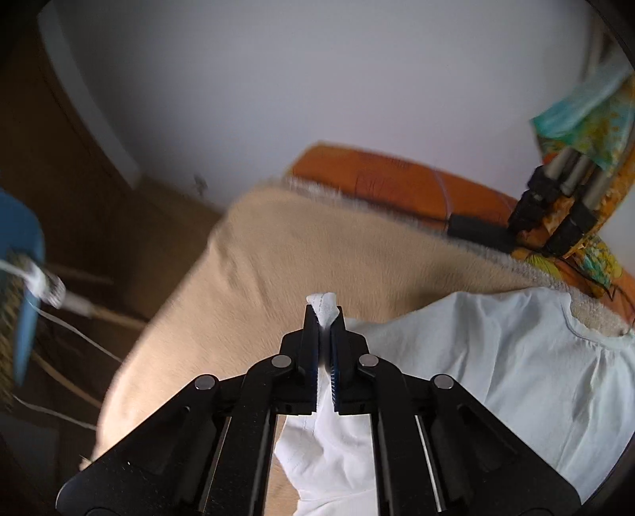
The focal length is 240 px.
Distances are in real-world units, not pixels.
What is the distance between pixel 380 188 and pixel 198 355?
214 millimetres

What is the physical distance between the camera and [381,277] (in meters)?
0.168

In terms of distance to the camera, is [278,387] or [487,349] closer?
[278,387]

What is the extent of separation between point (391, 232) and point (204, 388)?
165 millimetres

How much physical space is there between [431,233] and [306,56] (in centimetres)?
21.5

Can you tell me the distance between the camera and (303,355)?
0.083 m

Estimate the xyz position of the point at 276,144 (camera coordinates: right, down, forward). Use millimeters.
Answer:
(-60, -169, 347)

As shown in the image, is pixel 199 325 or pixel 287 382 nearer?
pixel 287 382

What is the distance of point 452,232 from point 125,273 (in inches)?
36.85

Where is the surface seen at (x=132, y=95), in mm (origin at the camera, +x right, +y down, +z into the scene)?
(-461, -402, 389)

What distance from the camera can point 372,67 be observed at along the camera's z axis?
0.572 feet

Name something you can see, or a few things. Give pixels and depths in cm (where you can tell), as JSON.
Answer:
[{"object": "orange cushion", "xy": [397, 183], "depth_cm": 22.3}, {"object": "colourful patterned cloth", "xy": [595, 119]}, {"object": "tan blanket", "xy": [254, 270], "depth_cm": 19.1}, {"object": "garment", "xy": [496, 357], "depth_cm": 12.0}]

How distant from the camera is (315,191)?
223mm

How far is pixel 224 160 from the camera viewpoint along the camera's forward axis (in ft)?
1.540

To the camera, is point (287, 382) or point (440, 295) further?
point (440, 295)

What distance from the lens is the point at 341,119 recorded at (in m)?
0.249

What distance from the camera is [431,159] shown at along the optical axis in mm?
226

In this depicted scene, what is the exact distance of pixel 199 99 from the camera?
12.93 inches
